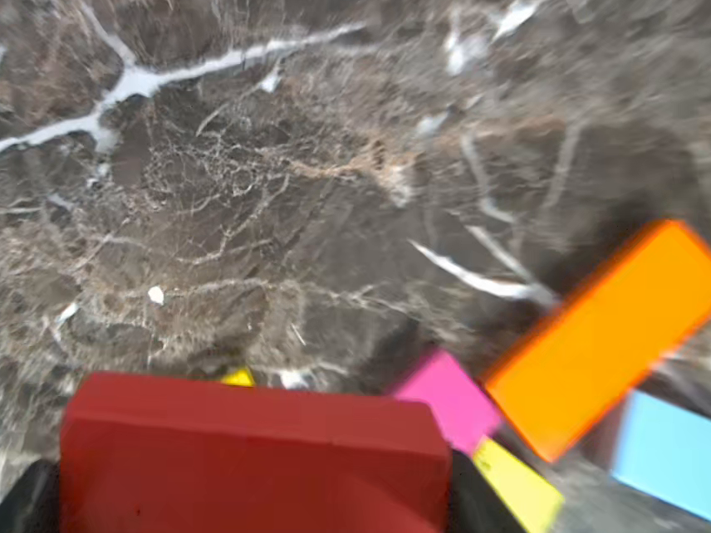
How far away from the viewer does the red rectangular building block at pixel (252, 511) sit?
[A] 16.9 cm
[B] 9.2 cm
[B]
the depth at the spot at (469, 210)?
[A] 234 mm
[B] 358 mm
[A]
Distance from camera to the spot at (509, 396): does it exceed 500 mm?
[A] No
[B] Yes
[A]
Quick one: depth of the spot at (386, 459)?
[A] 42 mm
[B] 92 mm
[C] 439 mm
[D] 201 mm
[B]
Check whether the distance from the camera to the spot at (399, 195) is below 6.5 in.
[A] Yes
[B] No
[B]
